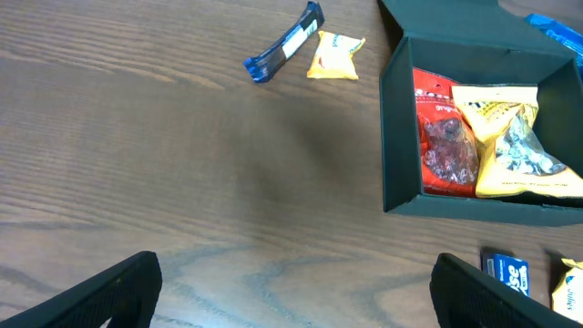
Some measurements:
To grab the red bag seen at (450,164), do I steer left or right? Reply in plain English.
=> Right.
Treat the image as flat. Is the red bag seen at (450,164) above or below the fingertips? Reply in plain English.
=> The red bag seen at (450,164) appears above the fingertips in the image.
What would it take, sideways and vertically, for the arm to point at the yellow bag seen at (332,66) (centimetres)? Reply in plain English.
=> Move 4.8 centimeters to the right and 2.0 centimeters up.
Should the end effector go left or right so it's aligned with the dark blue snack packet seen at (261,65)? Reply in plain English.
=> From what I can see, left.
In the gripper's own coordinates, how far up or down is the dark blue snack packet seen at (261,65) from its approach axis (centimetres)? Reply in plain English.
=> 2.3 centimeters up relative to the gripper axis.
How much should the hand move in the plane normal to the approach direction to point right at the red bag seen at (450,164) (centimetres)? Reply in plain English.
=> The in-plane displacement from the gripper axis to the red bag seen at (450,164) amounts to 16.6 centimeters to the right and 6.5 centimeters down.
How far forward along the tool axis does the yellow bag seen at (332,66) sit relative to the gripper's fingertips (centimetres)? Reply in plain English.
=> Looks like 30.9 centimeters.
